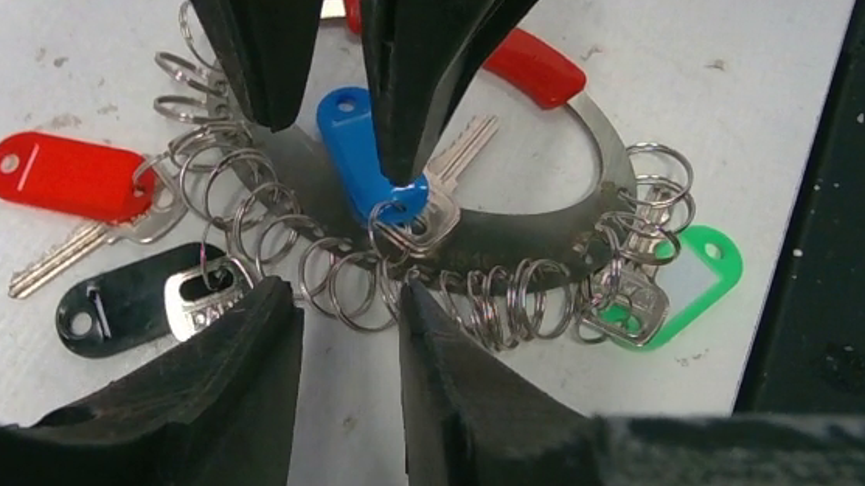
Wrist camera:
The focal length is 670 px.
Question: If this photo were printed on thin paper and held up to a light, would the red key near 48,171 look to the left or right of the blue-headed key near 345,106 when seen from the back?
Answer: right

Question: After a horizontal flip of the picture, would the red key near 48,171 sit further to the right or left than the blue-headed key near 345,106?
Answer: right

